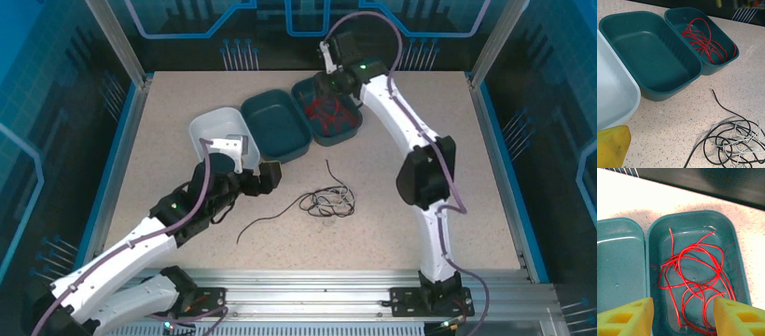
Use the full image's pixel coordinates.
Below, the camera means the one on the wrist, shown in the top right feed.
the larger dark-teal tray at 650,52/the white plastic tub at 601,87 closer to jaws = white plastic tub
